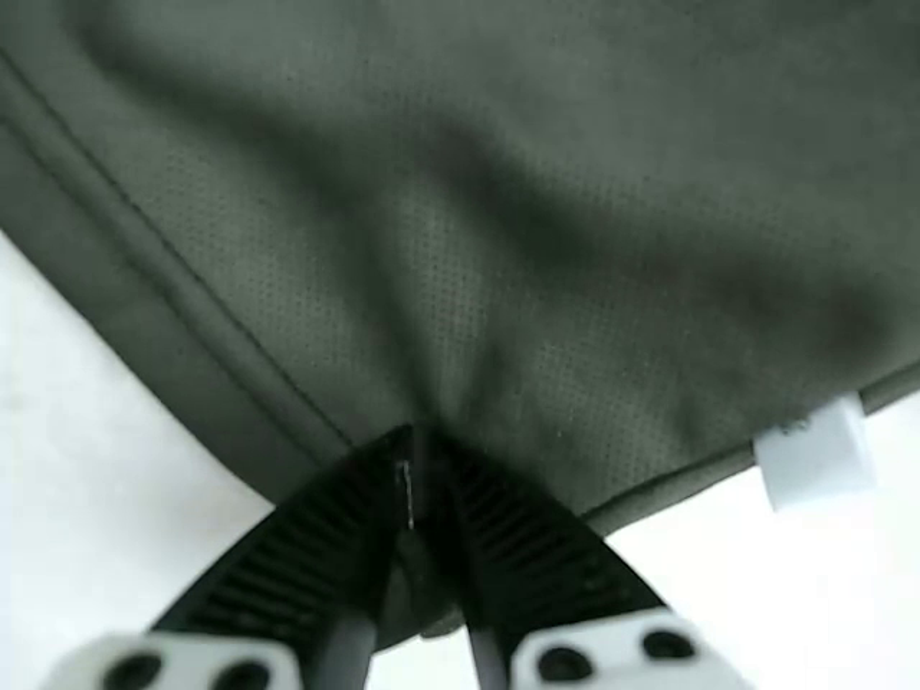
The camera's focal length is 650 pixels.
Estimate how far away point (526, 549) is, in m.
0.089
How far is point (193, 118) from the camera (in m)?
0.109
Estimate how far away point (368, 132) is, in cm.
10.8
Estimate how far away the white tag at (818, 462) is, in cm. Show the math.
Physical size: about 1.4 cm
Opposite edges: (804, 420), (830, 498)
Size in pixels = sqrt((830 - 804)^2 + (498 - 420)^2) = 82 px
Distance from the camera = focal length * physical size / size in pixels = 650 * 1.4 / 82 = 11.1 cm
